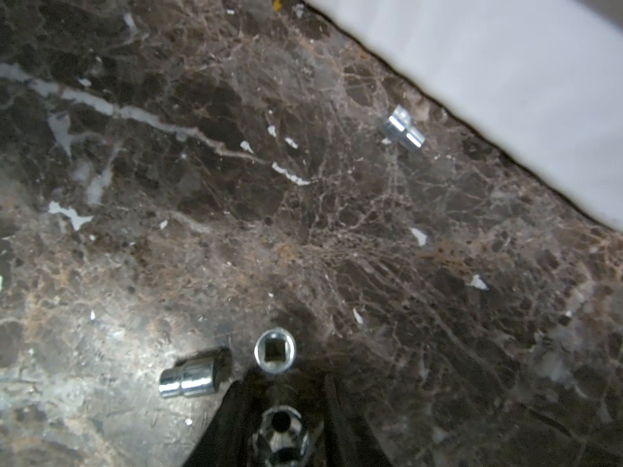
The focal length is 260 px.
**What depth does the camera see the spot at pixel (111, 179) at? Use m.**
about 0.099 m

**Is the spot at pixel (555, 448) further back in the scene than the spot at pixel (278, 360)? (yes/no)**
yes

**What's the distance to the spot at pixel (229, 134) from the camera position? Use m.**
about 0.109 m

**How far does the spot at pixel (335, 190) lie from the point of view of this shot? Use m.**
about 0.110 m

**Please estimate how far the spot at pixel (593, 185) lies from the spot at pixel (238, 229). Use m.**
about 0.126 m

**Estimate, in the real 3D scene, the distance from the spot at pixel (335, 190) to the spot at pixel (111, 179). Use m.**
about 0.092 m

